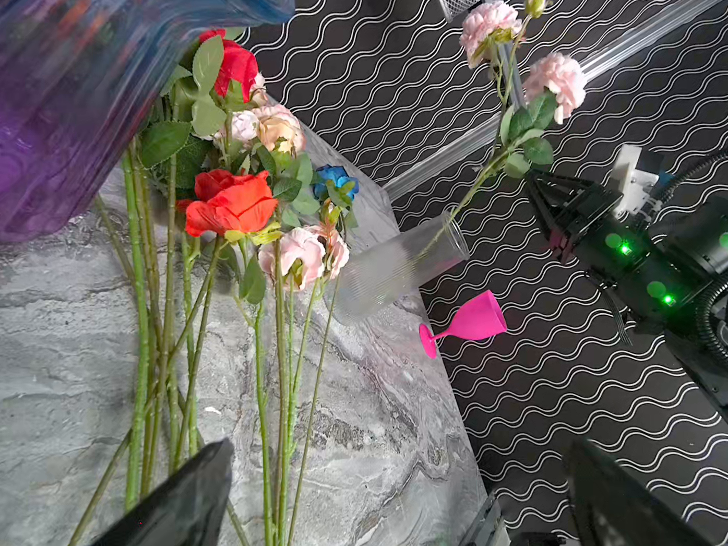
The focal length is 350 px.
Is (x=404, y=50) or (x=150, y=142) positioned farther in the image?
(x=404, y=50)

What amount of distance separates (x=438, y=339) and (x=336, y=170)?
1.394 feet

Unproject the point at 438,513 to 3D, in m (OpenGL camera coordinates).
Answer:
(0.114, -0.331, -0.524)

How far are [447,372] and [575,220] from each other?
0.564 m

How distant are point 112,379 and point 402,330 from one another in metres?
0.486

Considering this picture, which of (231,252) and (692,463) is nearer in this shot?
(231,252)

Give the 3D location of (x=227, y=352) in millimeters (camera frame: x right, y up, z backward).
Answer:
(-123, -67, -342)

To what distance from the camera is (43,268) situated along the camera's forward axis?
25.0cm

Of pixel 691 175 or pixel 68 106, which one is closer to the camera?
pixel 68 106

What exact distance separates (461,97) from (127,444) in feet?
2.650

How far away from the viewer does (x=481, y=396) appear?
0.784 m

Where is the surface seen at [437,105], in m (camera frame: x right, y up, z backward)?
(0.171, 0.360, -0.775)

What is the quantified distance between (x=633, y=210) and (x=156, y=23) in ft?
1.397

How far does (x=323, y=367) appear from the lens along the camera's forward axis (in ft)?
1.454

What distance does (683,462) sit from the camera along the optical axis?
0.564 m

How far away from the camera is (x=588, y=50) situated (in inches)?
28.87

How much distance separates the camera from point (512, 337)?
762mm

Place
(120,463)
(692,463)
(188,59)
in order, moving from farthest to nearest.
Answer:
(692,463)
(188,59)
(120,463)

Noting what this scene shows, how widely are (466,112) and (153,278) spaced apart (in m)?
0.763

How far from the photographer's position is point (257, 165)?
384 mm

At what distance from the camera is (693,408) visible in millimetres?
564

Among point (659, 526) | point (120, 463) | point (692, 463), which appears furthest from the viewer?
point (692, 463)

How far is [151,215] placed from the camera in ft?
1.001
